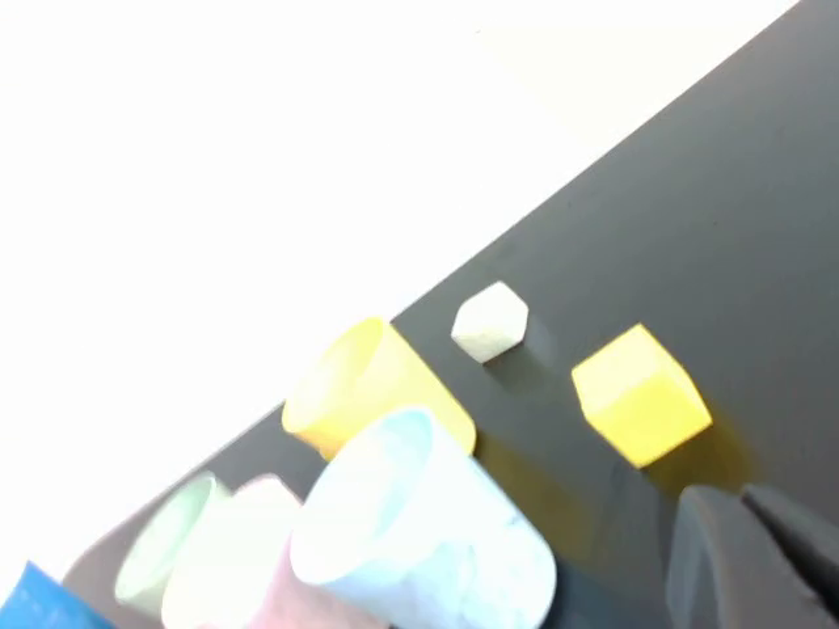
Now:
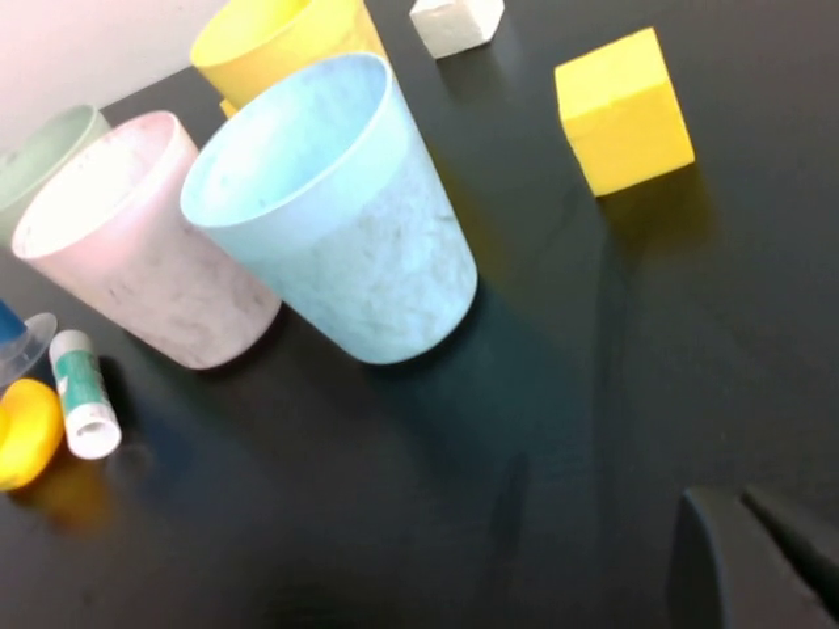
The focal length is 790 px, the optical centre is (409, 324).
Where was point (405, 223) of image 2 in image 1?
[476, 538]
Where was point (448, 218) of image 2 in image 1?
[514, 519]
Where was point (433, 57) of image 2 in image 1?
[479, 362]
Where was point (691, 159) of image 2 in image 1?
[709, 422]
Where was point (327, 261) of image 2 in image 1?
[417, 588]
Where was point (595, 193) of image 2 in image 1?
[637, 466]
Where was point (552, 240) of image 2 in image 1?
[612, 516]
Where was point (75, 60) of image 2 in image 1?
[190, 419]
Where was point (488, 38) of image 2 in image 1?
[520, 339]
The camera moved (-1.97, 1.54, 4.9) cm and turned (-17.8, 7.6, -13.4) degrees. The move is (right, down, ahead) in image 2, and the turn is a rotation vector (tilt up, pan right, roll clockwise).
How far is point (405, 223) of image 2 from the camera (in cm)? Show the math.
Same point in image 1: (476, 538)
Lens distortion: small
With the camera's turn undone = (476, 538) rotated by (17.8, -7.6, 13.4) degrees = (349, 287)
Parallax in y = 287 - 223 = 64 px
Pixels from centre = 287 - 324 = -37 px
Depth = (focal length * move down - pixels from centre * move ahead) / parallax = (790 * 1.54 - (-37) * 4.9) / 64 = (1216.6 - (-181.3)) / 64 = 1397.9 / 64 = 21.8 cm
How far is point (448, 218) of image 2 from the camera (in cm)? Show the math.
Same point in image 1: (514, 519)
Lens distortion: small
With the camera's turn undone = (514, 519) rotated by (17.8, -7.6, 13.4) degrees = (389, 277)
Parallax in x = 389 - 448 = -59 px
Pixels from centre = 389 - 409 = -20 px
Depth = (focal length * move right - pixels from centre * move ahead) / parallax = (790 * (-1.97) - (-20) * 4.9) / (-59) = (-1556.3 - (-98)) / (-59) = -1458.3 / (-59) = 24.7 cm
